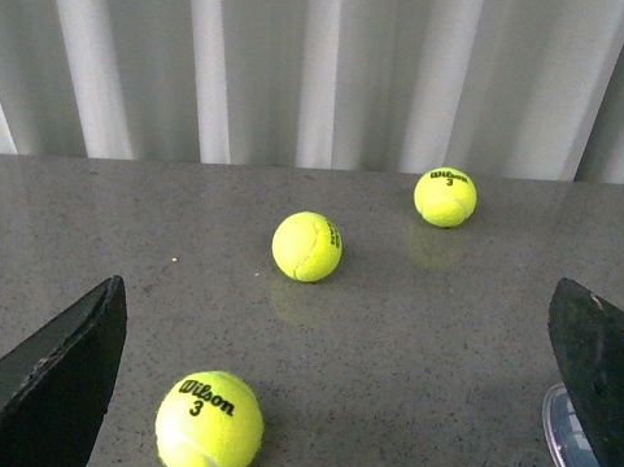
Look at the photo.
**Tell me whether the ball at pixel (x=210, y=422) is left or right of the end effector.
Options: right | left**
left

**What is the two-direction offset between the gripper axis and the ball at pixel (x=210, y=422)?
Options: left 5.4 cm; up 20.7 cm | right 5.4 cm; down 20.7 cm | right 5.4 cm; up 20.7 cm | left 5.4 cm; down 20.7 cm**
left 5.4 cm; down 20.7 cm

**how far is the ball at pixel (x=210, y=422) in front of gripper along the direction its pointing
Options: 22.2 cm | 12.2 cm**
12.2 cm

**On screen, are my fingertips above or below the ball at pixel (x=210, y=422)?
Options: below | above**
above

